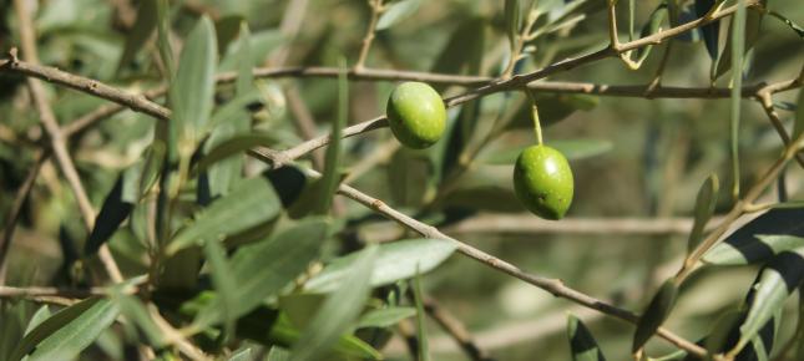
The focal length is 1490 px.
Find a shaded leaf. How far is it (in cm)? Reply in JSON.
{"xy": [387, 264], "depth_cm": 37.2}
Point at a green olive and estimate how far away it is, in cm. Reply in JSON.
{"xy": [544, 182], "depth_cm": 40.4}
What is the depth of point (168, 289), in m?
0.38
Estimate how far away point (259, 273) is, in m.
0.35
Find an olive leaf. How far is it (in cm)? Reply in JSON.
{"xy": [655, 314], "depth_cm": 39.4}
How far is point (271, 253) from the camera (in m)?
0.35
